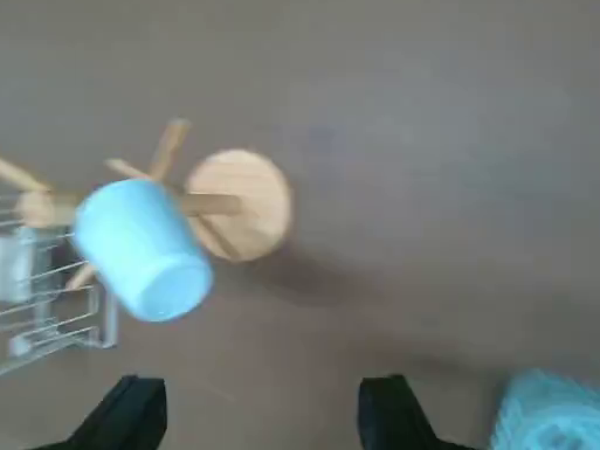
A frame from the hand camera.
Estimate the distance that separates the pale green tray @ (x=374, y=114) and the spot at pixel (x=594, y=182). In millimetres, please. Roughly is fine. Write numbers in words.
not in frame
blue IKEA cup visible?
yes
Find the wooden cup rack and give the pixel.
(x=230, y=203)
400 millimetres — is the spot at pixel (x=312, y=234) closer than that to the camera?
no
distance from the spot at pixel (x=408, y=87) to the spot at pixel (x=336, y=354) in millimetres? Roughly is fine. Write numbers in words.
three hundred fifty-three millimetres
